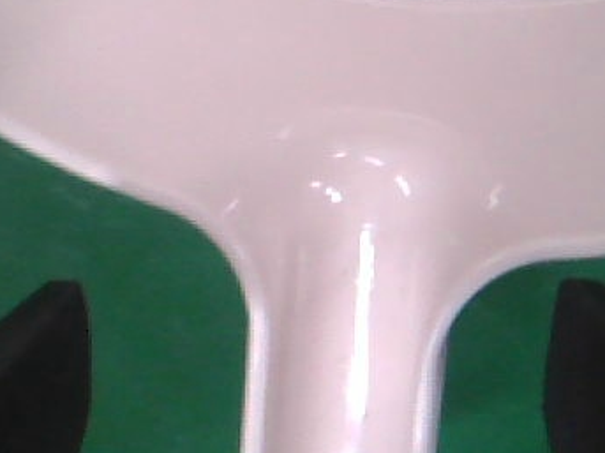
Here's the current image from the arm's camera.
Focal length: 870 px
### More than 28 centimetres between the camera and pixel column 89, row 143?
No

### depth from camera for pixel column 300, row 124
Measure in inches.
5.3 inches

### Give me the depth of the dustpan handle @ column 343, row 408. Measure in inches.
5.2 inches

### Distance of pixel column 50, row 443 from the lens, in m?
0.108 metres

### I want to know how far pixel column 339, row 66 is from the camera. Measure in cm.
14.5 centimetres

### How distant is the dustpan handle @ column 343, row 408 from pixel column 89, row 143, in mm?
54 millimetres

